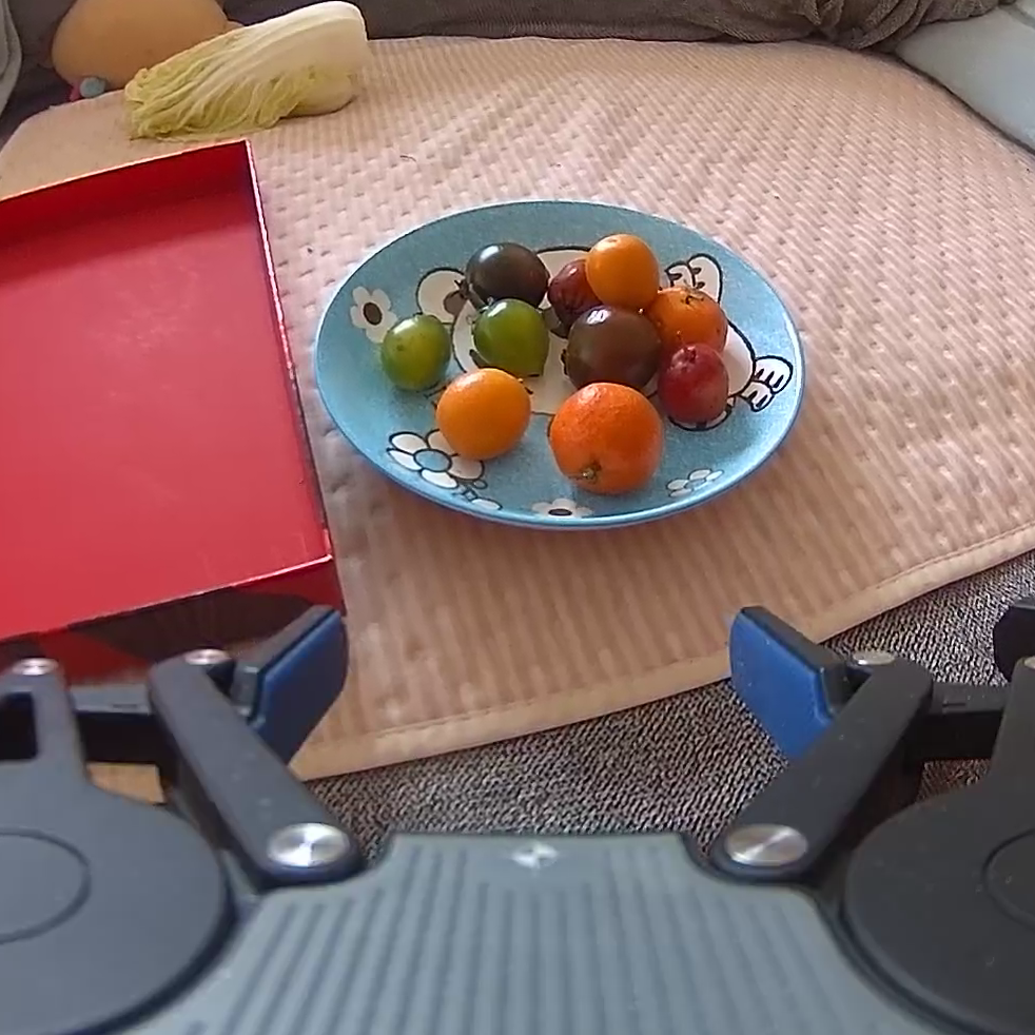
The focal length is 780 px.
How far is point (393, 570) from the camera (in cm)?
27.5
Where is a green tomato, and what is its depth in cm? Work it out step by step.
Location: (418, 344)
Edges: (415, 315), (415, 390)
Apparent size = 390 - 315 = 75 px
True size ≈ 3.1 cm
Depth = focal length · true size / apparent size = 780 · 3.1 / 75 = 32.2 cm
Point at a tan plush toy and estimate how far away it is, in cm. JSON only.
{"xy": [132, 20], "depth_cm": 57.5}
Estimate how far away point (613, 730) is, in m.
0.244
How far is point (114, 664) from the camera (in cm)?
22.5
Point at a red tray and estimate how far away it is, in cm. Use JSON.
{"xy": [61, 453], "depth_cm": 29.9}
